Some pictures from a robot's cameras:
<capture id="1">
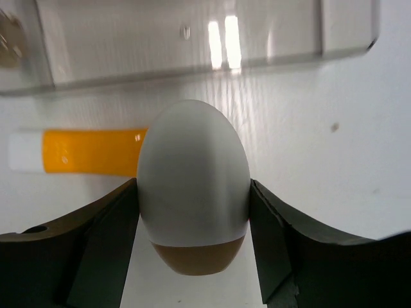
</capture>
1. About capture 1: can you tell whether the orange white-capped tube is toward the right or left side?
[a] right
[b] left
b
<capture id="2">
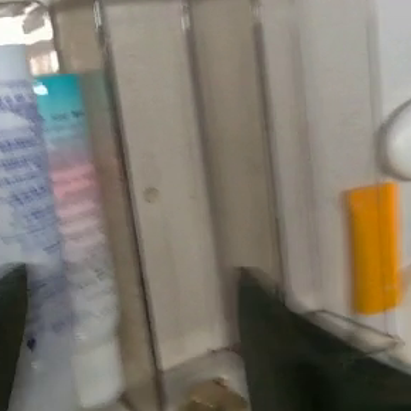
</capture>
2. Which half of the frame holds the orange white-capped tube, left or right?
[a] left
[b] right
b
